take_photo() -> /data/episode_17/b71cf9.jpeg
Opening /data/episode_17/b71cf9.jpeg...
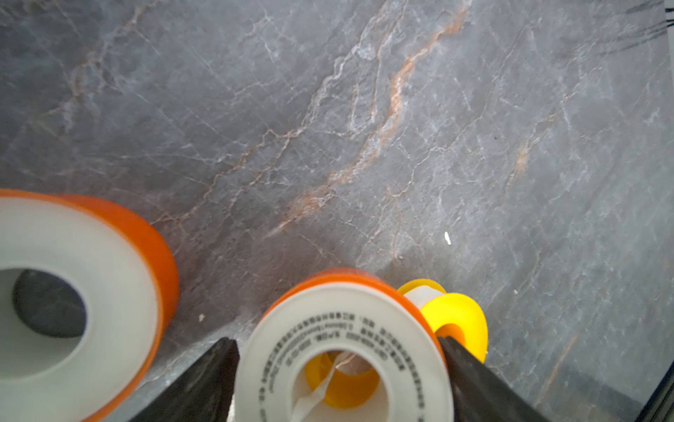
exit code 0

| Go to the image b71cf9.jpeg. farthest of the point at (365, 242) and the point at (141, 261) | the point at (365, 242) |
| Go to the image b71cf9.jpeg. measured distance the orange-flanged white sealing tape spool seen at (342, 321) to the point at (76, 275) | 0.082 m |
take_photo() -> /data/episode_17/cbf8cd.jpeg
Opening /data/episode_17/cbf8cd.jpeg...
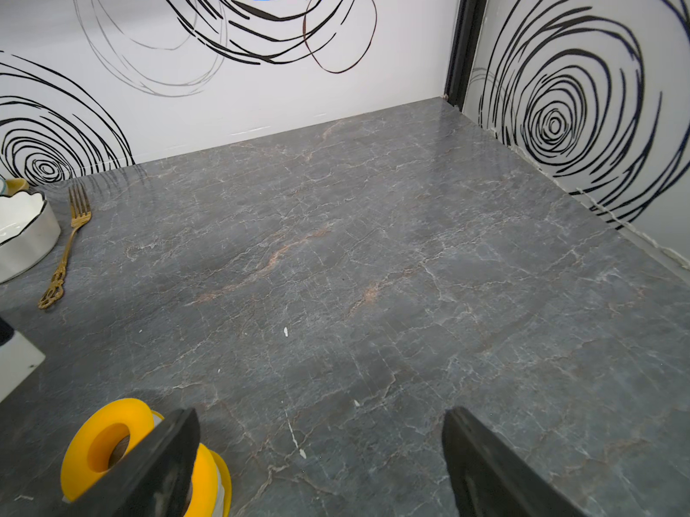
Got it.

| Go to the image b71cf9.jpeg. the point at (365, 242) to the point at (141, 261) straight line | 0.097 m |
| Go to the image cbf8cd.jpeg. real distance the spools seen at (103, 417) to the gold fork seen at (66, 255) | 0.252 m |
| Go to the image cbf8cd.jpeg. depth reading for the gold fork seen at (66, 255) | 0.333 m |
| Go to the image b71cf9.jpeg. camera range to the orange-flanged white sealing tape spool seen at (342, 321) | 0.072 m |
